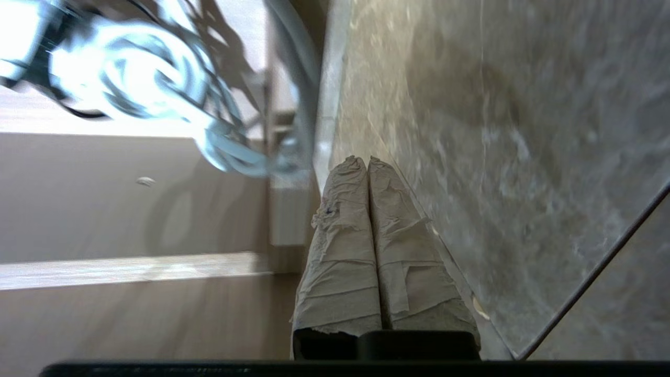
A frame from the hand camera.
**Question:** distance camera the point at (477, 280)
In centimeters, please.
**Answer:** 21.0

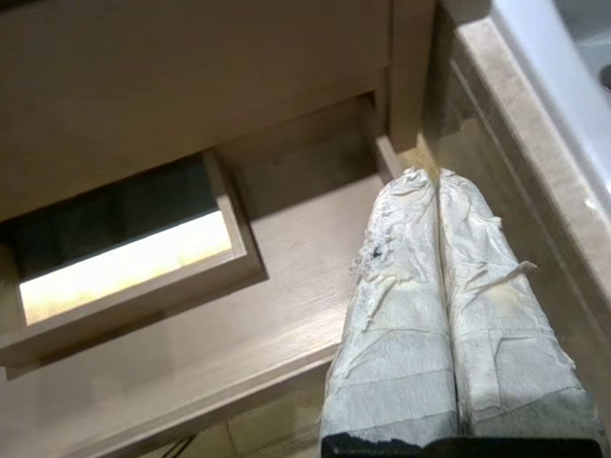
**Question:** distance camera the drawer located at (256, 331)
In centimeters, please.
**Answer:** 93.1

